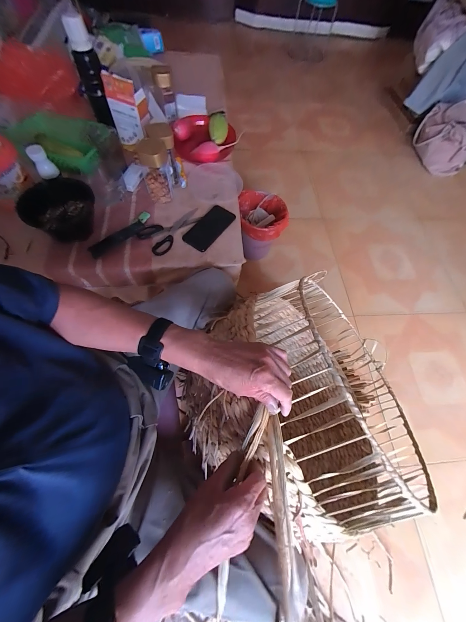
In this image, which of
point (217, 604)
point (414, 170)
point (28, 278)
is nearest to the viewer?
point (28, 278)

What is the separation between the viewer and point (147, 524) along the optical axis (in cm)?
37.2

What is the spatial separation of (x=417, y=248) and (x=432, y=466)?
99.6cm

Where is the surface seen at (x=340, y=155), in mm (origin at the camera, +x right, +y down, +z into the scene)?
(684, -988, 1485)

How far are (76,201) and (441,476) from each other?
147.0 centimetres

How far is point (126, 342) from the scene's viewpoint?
0.339 m

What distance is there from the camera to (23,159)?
0.639m

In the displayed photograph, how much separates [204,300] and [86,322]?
0.254 m

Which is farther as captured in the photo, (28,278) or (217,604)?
(217,604)

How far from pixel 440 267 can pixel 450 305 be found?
207mm

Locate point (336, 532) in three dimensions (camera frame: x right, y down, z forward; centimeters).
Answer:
(16.3, 34.9, 36.7)

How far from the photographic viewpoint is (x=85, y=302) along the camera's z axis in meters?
0.333

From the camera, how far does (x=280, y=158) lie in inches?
56.75

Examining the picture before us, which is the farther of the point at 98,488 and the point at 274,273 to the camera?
the point at 274,273

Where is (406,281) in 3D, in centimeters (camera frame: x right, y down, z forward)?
(86.6, -14.8, 116.4)

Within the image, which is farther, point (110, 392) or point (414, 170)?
point (414, 170)

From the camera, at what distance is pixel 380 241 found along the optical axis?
1.229 meters

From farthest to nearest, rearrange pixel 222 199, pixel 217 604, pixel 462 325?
1. pixel 462 325
2. pixel 222 199
3. pixel 217 604

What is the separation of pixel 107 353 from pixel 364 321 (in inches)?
42.22

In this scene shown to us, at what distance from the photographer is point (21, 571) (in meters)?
0.219

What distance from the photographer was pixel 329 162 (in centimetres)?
144.6

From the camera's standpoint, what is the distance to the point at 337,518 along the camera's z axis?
363 millimetres

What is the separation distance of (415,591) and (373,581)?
0.114 metres
